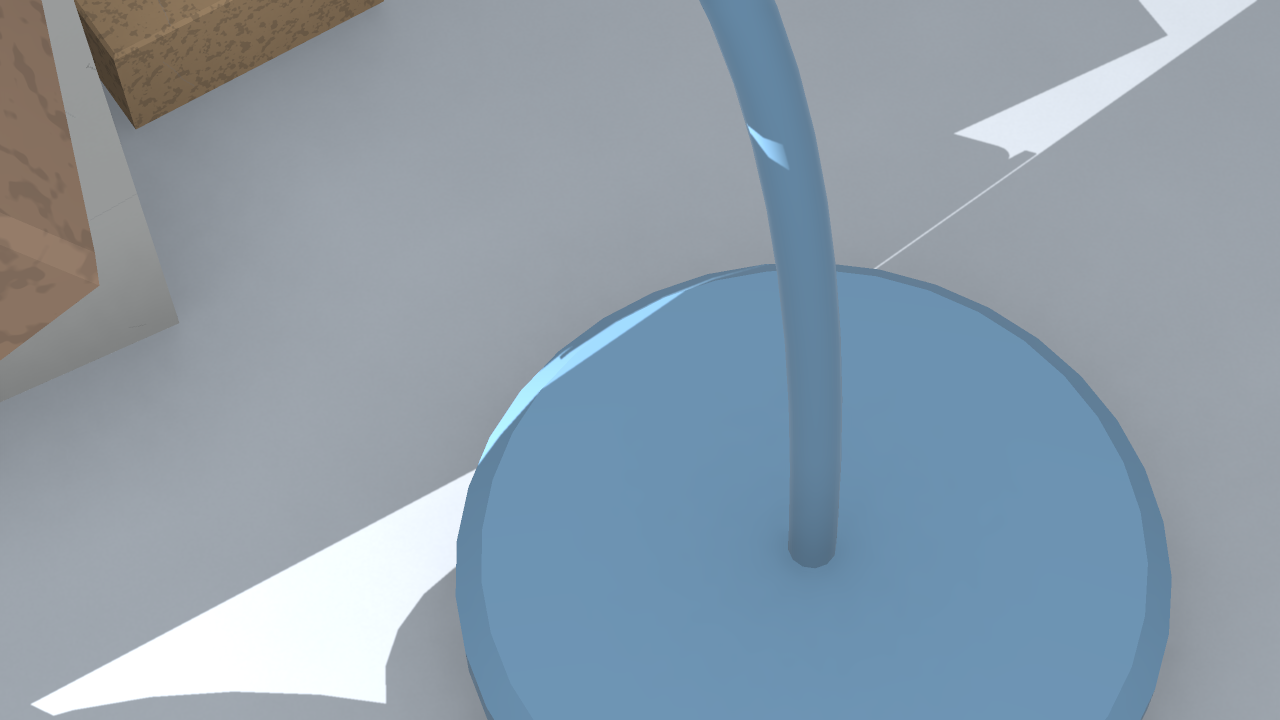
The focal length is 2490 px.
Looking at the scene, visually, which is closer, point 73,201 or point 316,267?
point 73,201

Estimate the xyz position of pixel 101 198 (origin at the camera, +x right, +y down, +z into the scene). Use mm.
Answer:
(-98, -29, 454)

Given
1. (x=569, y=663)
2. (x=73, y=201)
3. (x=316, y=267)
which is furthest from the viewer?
(x=316, y=267)

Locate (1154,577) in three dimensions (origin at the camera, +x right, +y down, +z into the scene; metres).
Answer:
(0.092, 0.039, 0.444)

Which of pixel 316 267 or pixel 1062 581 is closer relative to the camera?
pixel 1062 581

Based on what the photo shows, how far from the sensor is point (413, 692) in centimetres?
45.3

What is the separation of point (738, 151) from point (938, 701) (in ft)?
0.447

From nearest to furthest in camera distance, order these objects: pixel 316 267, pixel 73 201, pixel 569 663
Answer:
pixel 73 201
pixel 569 663
pixel 316 267

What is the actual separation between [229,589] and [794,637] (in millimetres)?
107

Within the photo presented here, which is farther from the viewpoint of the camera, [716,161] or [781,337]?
[716,161]

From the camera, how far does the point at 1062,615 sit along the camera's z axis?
1.440 feet

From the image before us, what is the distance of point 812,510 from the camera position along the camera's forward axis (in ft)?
1.398

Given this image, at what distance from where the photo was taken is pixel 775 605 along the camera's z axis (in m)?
0.441

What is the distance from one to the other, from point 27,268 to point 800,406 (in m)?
0.178

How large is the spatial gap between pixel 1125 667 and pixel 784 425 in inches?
2.99

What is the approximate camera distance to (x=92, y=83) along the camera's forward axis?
1.408 feet

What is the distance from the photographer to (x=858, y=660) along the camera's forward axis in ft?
1.428

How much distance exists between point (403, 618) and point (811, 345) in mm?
119

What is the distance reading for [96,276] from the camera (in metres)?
0.246

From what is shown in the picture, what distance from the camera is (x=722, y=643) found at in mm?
437

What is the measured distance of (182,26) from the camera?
50.5 centimetres

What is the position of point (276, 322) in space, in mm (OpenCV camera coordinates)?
(-72, -7, 496)

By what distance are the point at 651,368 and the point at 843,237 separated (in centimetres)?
6.0
